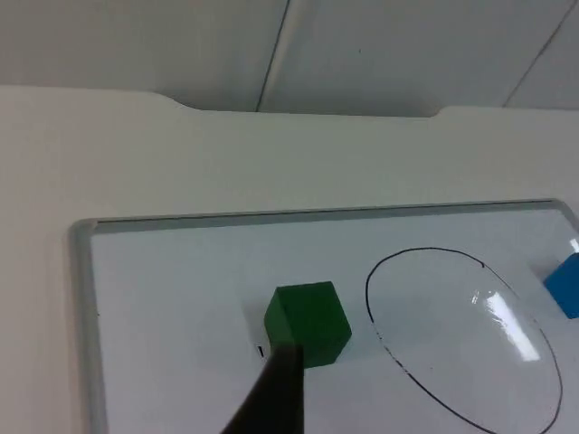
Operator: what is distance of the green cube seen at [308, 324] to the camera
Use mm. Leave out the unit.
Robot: 416
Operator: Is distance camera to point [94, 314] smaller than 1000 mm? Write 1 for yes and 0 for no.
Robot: 1
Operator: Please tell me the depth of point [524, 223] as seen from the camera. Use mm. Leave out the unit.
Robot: 672
